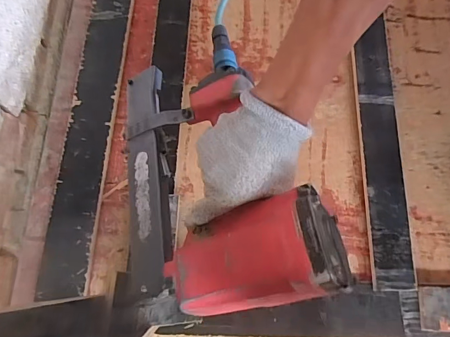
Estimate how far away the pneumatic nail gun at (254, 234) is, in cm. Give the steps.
Edge pixels: (220, 23), (220, 314)
Real size ≈ 32.6 cm
Size in pixels = 314 - 23 = 291 px
Focal length ≈ 380 px
Depth = focal length × real size / size in pixels = 380 × 32.6 / 291 = 42.6 cm
